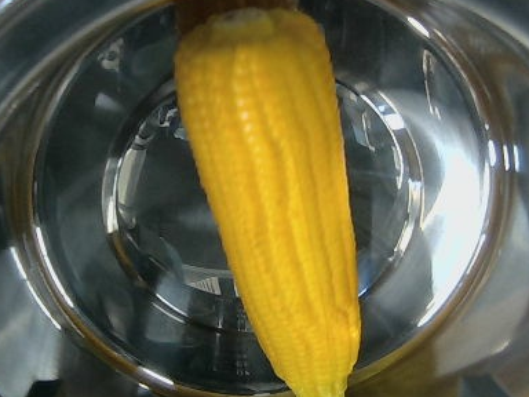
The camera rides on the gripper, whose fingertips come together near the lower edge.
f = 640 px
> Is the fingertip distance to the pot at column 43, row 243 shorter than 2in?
No
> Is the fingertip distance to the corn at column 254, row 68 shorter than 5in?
Yes
